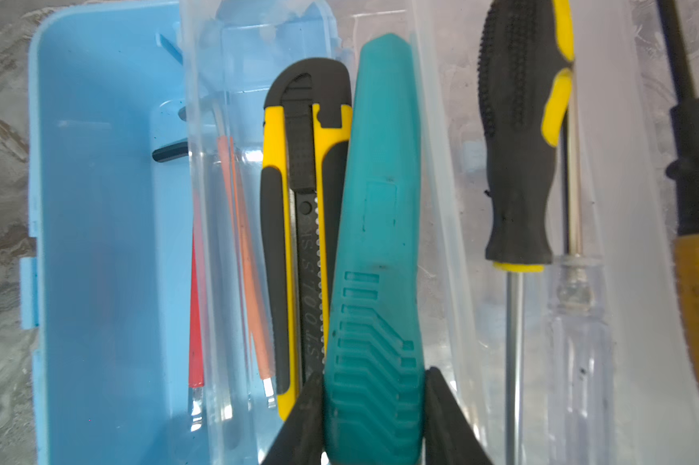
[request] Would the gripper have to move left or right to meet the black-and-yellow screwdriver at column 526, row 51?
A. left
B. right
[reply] B
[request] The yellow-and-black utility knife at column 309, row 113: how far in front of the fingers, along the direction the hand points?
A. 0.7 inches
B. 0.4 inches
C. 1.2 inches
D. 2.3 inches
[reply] D
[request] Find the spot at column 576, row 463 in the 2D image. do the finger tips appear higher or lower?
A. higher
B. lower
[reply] A
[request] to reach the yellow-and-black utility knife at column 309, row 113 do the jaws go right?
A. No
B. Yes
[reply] A
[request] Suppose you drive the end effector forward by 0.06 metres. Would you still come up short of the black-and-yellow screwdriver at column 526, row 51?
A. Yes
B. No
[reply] B
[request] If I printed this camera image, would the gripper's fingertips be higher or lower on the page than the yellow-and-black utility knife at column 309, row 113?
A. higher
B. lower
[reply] B
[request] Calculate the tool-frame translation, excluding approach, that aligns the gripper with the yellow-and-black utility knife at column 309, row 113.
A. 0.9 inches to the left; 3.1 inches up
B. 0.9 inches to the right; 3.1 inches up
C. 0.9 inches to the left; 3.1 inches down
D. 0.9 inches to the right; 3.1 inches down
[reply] A
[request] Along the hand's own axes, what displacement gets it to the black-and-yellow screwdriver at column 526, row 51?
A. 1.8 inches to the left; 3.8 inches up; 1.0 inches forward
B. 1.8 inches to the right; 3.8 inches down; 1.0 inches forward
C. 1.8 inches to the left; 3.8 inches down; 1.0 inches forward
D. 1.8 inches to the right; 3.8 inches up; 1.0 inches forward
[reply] D
